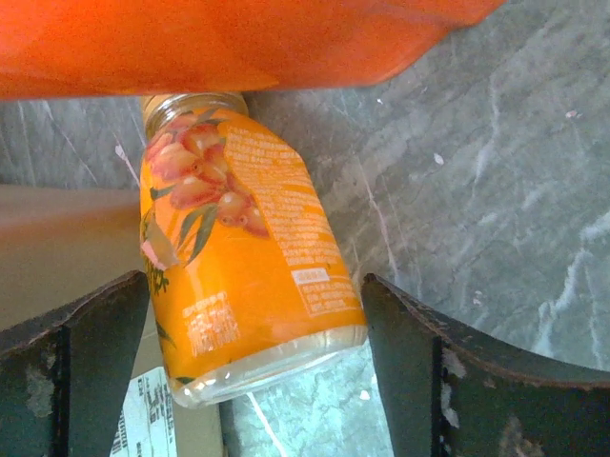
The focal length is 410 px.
the spot at (x=175, y=254) observed depth: 11.4 cm.
the spot at (x=346, y=374) observed depth: 17.1 cm.
the spot at (x=389, y=209) observed depth: 14.4 cm.
